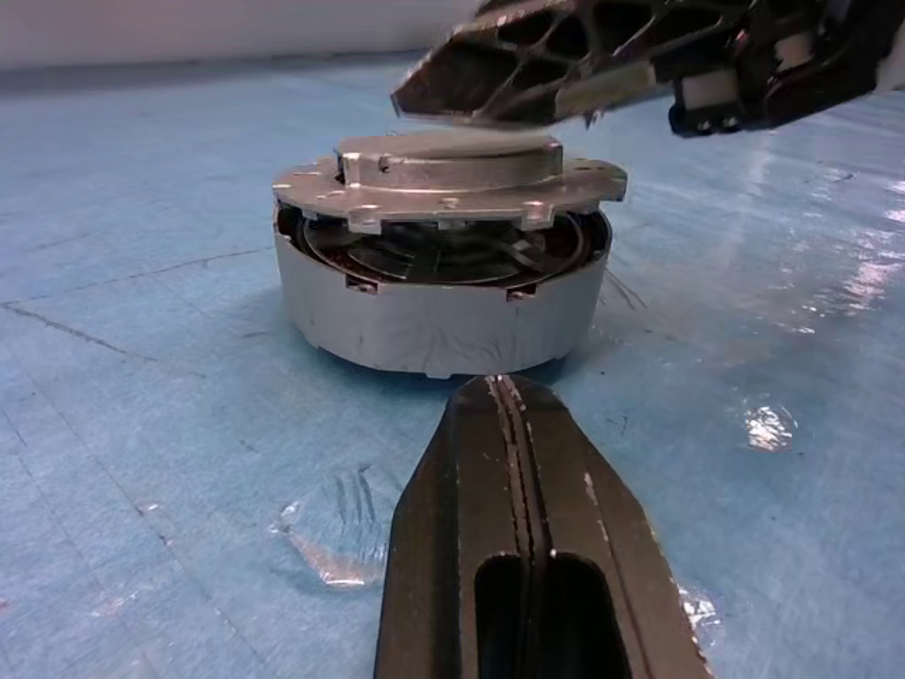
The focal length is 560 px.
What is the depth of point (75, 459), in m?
0.12
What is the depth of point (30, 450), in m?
0.12
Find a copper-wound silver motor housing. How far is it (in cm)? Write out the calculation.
Pixel: (441, 253)
Edges: (278, 258), (609, 249)
Apparent span = √((609 - 278)² + (258 - 249)²) = 331 px
Real span ≈ 8.2 cm
Distance from the camera = focal length × real span / apparent span = 560 × 8.2 / 331 = 13.9 cm
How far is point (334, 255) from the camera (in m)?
0.13
